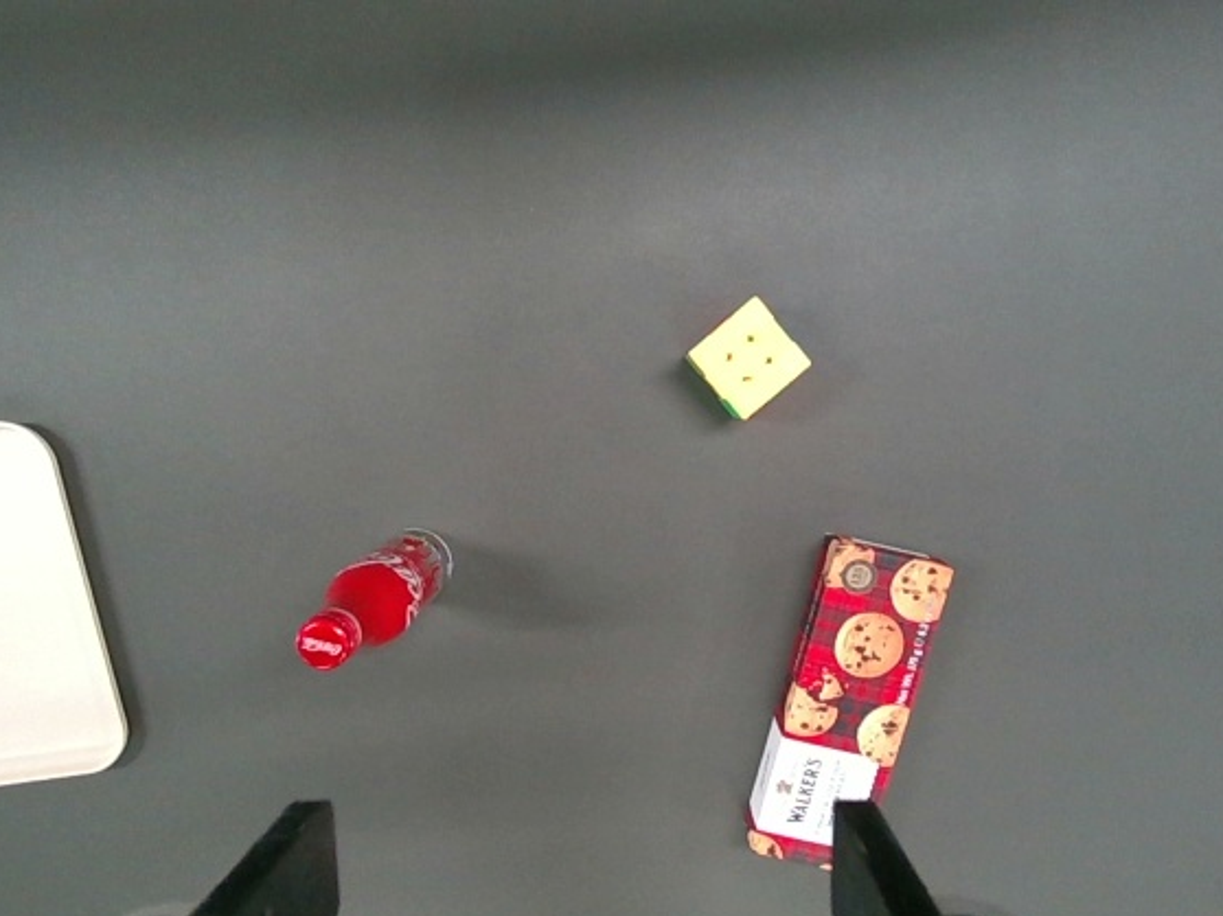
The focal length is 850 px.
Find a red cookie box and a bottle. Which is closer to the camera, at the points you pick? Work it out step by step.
Red cookie box: pixel (844, 711), depth ≈ 59.4 cm
Bottle: pixel (378, 597), depth ≈ 48.7 cm
Compare the depths: 48.7 < 59.4
Closer to the camera: bottle
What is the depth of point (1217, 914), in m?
0.671
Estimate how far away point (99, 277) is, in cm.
57.7
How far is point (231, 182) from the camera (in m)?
0.567
